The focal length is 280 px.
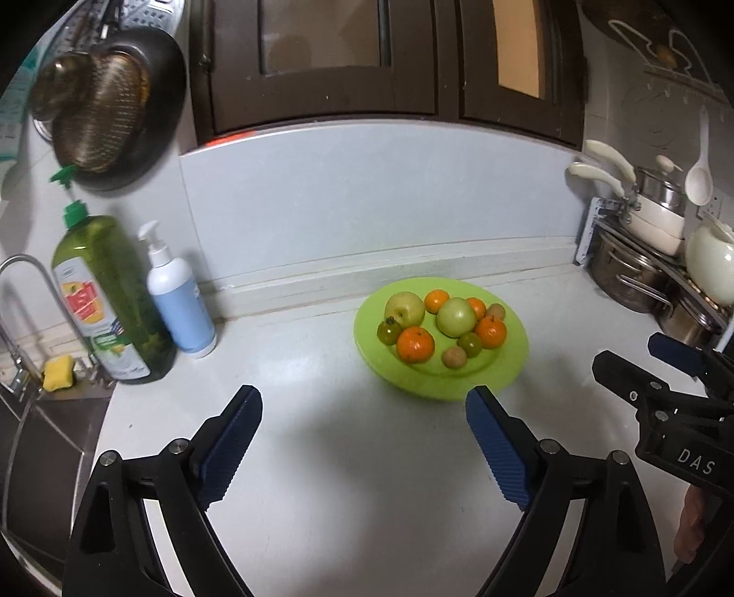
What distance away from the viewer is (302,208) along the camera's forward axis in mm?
347

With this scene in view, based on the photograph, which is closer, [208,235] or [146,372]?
[146,372]

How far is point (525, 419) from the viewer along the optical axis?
9.77 inches

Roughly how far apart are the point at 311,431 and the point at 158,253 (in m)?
0.257

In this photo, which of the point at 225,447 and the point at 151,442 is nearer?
the point at 225,447

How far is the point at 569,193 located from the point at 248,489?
69.3 centimetres

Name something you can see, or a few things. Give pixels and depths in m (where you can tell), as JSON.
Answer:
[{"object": "sink tap", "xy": [54, 284]}, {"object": "lime-green plate", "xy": [509, 368], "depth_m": 0.284}, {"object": "green dish-soap bottle", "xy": [108, 294]}, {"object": "white-and-blue pump bottle", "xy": [181, 299], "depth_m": 0.279}]

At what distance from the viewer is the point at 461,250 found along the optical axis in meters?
0.439

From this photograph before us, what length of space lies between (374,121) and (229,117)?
20.6 cm

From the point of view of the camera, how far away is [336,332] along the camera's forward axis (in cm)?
36.9

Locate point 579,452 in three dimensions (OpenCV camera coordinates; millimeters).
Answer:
(226, 146, 203)

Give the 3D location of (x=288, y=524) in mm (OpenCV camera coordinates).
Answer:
(-63, 178, 181)

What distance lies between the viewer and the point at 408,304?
33.4cm

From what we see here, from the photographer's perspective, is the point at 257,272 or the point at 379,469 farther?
the point at 257,272

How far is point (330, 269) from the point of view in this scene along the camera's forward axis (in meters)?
0.409

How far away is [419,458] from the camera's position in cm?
23.1

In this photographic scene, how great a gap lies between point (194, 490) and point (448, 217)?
1.438ft

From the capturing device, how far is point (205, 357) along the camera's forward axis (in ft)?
1.105
